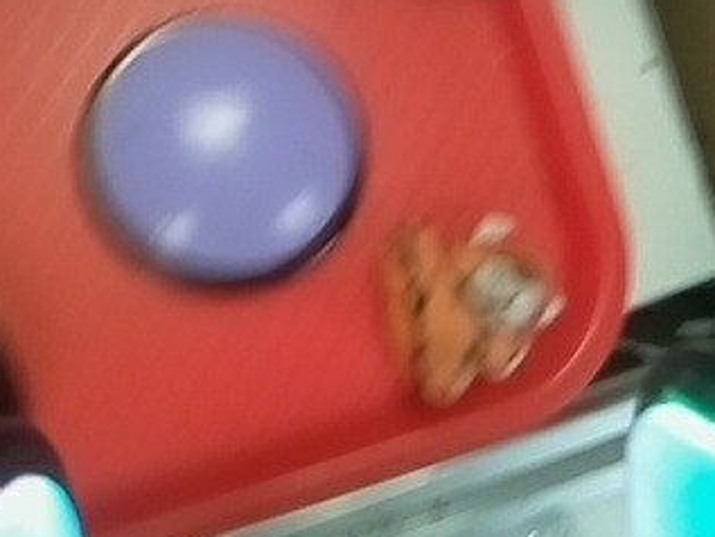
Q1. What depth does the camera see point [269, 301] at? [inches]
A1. Estimated at 9.3 inches.

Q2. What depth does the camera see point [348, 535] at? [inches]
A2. Estimated at 9.0 inches.

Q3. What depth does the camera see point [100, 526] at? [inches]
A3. Estimated at 8.7 inches.

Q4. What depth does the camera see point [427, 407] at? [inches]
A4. Estimated at 9.4 inches.

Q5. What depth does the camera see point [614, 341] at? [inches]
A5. Estimated at 9.5 inches.

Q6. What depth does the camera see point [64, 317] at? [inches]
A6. Estimated at 8.8 inches.

